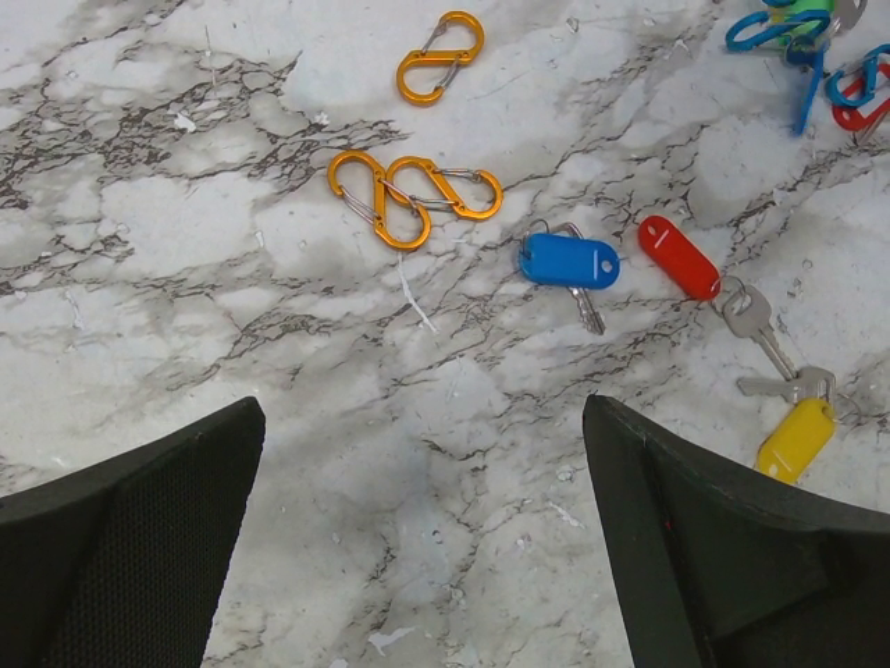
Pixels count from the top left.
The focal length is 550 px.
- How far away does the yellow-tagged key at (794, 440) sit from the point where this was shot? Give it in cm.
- 25.3 cm.
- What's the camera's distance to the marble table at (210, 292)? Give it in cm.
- 21.7 cm from the camera.
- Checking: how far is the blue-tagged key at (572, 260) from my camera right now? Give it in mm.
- It's roughly 241 mm from the lens.
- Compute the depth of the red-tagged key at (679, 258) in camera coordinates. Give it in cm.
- 25.1 cm from the camera.
